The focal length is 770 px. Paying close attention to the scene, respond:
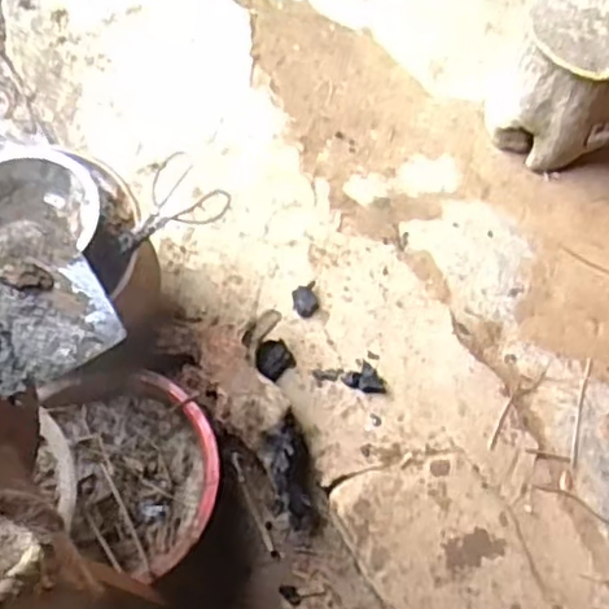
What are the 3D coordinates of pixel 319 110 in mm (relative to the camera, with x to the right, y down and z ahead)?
(26, -328, 1332)

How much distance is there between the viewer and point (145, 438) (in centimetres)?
114.3

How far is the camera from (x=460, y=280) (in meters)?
1.220

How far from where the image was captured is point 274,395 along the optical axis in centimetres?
108.2

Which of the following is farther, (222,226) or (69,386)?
(222,226)

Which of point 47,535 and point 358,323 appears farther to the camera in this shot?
point 358,323

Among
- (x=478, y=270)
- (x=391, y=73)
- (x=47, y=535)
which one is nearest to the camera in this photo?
(x=47, y=535)

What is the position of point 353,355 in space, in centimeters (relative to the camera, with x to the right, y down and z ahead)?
(7.3, 7.7, 115.6)

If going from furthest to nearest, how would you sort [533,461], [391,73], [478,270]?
[391,73]
[478,270]
[533,461]

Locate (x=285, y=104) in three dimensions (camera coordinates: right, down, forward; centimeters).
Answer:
(-3.1, -33.9, 133.2)

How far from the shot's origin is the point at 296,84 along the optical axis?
1.349 metres

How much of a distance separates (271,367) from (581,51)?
0.646 meters

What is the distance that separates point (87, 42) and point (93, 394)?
66.1 centimetres

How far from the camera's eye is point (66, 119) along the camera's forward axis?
144.1cm

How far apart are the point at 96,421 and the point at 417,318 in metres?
0.509

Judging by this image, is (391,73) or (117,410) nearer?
(117,410)

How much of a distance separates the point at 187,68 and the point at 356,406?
0.667 metres

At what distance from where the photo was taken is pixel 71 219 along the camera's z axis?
0.989 metres

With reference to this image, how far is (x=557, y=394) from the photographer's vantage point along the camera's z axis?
3.788 ft

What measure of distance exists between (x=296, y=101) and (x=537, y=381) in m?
0.617

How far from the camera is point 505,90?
133.3 centimetres

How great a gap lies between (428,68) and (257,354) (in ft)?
1.997

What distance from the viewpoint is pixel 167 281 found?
1.283 metres
